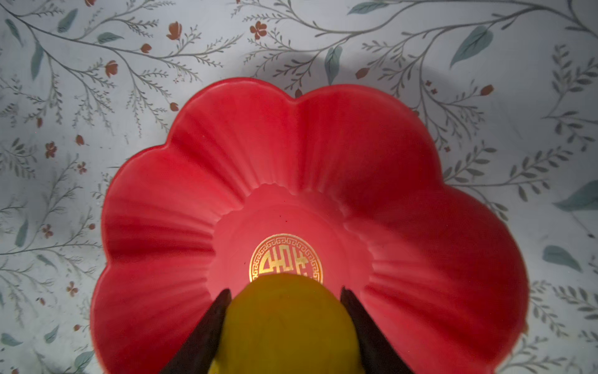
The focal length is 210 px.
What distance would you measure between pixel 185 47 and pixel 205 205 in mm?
135

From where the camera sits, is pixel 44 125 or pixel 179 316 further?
pixel 44 125

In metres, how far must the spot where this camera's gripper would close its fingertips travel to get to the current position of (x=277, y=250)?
0.07

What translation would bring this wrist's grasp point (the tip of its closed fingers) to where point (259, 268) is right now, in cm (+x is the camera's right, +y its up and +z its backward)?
(-2.3, -1.5, -7.8)

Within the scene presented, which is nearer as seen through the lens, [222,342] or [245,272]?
[222,342]

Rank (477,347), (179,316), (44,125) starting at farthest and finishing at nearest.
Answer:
(44,125)
(179,316)
(477,347)

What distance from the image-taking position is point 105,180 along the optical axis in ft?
0.67

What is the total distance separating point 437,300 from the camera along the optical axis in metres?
0.12

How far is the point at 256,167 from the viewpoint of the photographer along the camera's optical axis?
0.16 metres

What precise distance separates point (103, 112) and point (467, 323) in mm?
322

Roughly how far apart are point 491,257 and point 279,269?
0.13 meters

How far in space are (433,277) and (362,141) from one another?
0.09 metres

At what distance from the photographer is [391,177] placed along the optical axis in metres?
0.13

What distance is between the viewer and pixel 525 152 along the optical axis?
0.14 m

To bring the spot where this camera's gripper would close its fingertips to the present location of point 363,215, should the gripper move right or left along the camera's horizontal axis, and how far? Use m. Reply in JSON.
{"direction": "right", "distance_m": 0.054}

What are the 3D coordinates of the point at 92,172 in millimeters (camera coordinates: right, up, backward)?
(-194, 9, -208)

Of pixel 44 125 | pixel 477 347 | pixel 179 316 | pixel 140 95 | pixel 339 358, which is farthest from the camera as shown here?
pixel 44 125

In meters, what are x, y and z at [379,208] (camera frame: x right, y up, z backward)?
(0.061, -0.016, -0.141)

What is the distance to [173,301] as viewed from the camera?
16.9cm

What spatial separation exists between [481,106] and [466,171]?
0.04m

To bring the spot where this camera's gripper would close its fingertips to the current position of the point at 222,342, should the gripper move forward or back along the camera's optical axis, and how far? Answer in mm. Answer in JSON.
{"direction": "back", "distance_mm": 30}

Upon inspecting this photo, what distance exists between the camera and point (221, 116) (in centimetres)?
13.7

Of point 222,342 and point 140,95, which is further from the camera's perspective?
point 140,95

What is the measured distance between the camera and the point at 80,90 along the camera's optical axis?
211mm

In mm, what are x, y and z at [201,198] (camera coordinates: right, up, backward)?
(-70, -12, -168)

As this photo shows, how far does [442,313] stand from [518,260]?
0.05m

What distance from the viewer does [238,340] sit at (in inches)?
2.52
